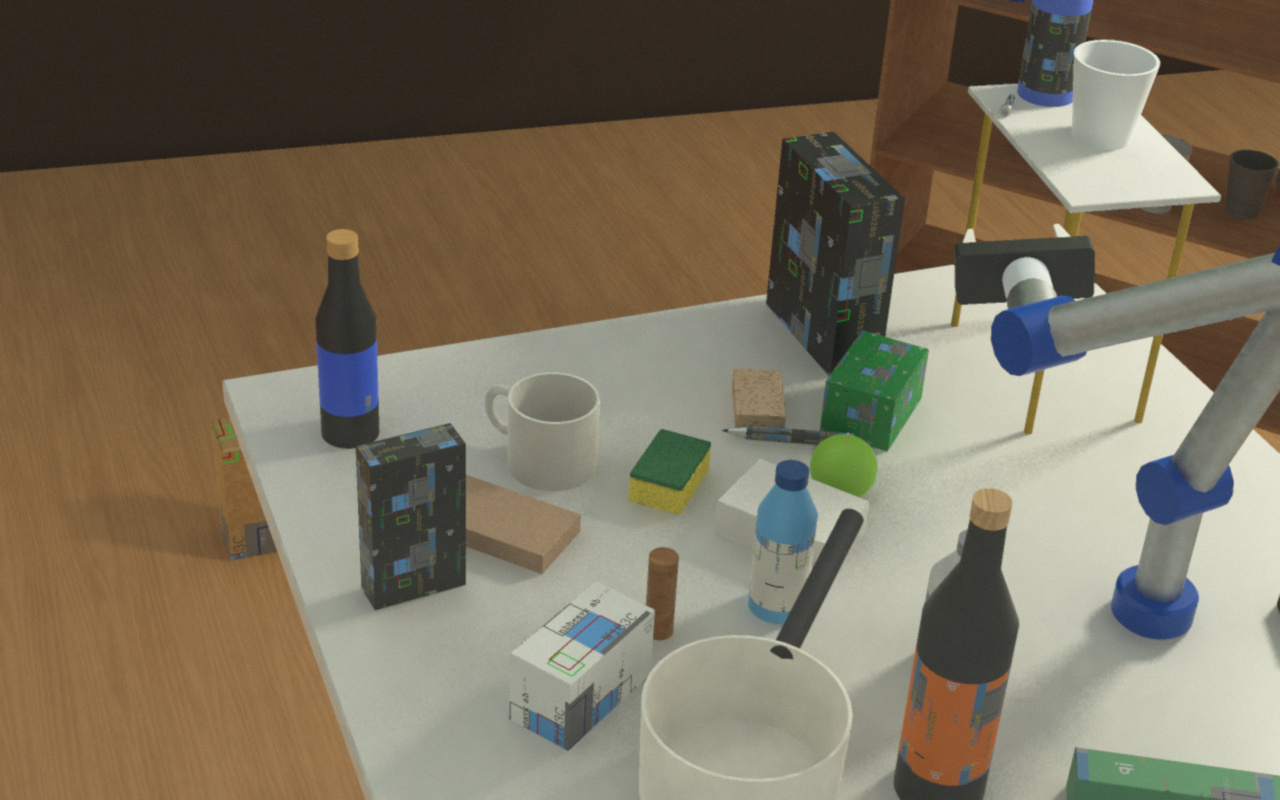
Prompt: From the camera, how far is the box at [412, 515]? Use m. Answer in a sentence.
Response: I'd say 1.74 m.

Prompt: From the camera, how far is the mug at [549, 443]? Use m. Answer in a sentence.
Response: I'd say 1.91 m.

Prompt: From the camera, how far is the spot at [423, 193]? Use m. Answer in a sentence.
Response: I'd say 4.31 m.

Prompt: From the camera, how far is the spot at [1260, 202]? Use m. Answer in a sentence.
Response: I'd say 2.73 m.

Prompt: From the camera, how far is the spot at [164, 111]? Use m. Answer in a sentence.
Response: I'd say 4.32 m.

